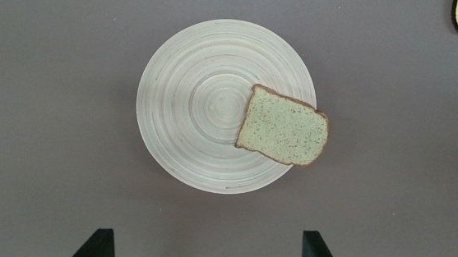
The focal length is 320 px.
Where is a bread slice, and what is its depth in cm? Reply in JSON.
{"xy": [283, 128], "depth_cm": 53.1}
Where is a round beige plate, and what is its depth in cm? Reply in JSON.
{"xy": [197, 81], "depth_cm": 54.7}
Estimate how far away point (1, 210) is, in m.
0.622
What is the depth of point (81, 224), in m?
0.631
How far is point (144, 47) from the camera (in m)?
0.542
